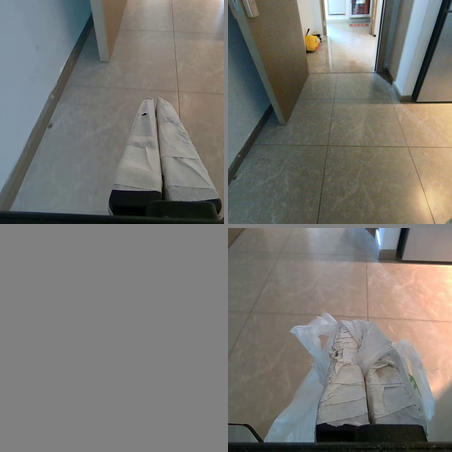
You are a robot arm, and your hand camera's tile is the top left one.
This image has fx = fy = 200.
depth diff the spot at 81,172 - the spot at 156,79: -31.5 cm
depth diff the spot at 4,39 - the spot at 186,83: -38.6 cm
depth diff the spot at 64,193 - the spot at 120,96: -29.9 cm
